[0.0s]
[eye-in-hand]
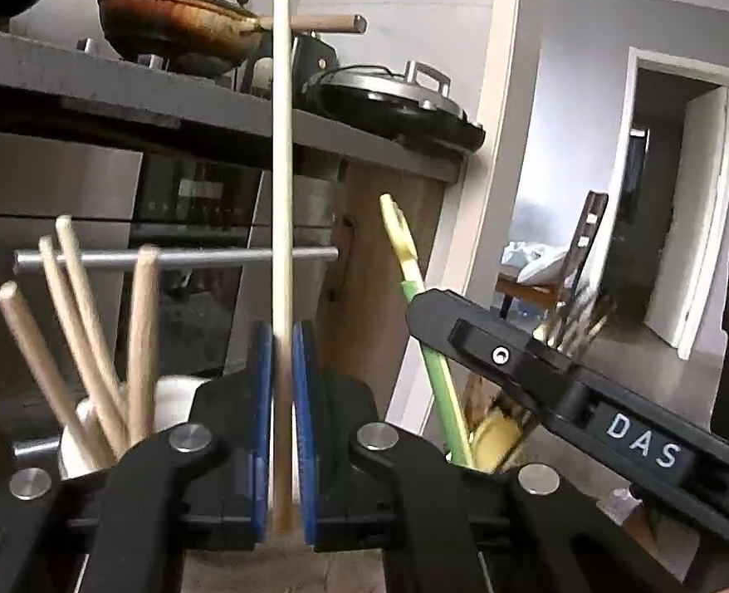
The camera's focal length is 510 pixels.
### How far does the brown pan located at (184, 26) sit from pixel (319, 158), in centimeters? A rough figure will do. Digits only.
31

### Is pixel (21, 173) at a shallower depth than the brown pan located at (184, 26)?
yes

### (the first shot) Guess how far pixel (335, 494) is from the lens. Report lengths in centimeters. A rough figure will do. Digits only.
8

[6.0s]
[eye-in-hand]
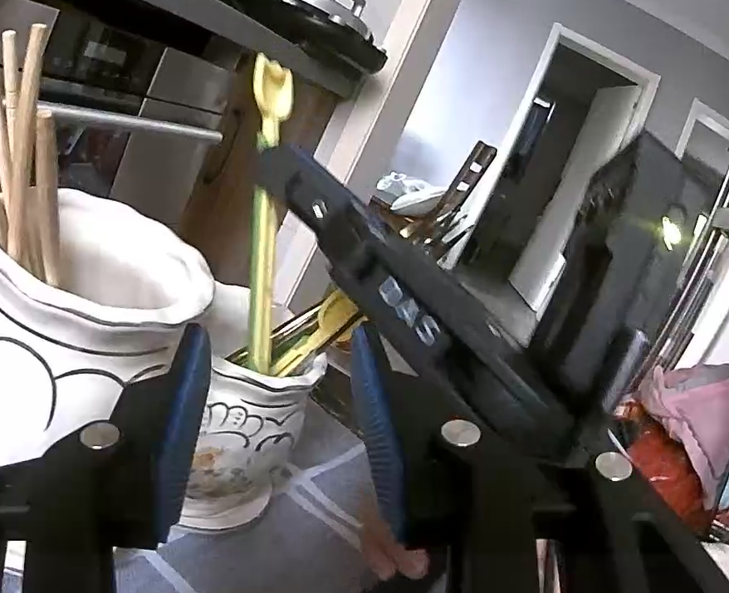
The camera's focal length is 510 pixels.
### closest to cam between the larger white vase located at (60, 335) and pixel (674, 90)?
larger white vase located at (60, 335)

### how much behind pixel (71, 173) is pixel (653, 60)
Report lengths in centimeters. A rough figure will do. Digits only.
249

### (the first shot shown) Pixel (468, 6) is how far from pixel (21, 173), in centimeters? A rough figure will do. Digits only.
107

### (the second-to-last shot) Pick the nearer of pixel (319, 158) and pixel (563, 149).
pixel (319, 158)

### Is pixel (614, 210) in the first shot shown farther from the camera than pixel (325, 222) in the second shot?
yes

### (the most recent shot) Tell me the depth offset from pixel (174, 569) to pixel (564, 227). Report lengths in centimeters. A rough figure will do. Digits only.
366

